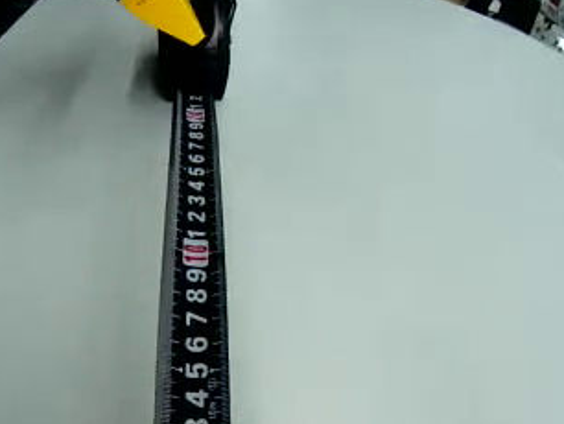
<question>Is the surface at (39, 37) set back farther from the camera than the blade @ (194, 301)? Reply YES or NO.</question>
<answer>YES</answer>
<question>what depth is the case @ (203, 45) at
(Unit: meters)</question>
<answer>around 0.220 m</answer>
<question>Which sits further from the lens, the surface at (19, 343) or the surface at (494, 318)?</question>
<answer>the surface at (494, 318)</answer>
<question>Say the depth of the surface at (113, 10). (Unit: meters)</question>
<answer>around 0.365 m</answer>
